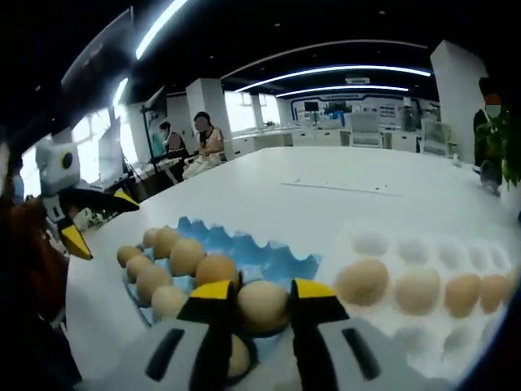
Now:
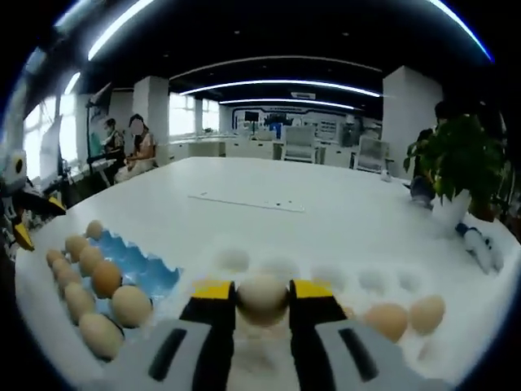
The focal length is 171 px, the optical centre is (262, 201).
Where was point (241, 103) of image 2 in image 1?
[298, 95]
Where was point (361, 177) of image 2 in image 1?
[434, 162]
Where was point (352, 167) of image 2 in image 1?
[419, 152]
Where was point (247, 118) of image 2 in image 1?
[307, 108]
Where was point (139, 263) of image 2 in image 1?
[253, 254]
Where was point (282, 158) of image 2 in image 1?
[351, 145]
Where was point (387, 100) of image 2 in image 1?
[439, 79]
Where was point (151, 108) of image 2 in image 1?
[208, 108]
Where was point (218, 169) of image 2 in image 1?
[299, 156]
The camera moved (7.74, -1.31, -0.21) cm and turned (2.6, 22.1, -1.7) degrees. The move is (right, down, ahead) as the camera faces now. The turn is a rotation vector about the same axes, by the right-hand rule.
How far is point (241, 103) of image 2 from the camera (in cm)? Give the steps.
Match in image 1: (298, 95)
Lens distortion: too large to triangulate
Depth ~ 541.3 cm
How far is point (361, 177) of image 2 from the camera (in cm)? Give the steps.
Match in image 1: (434, 162)
Lens distortion: too large to triangulate
Depth ~ 69.3 cm
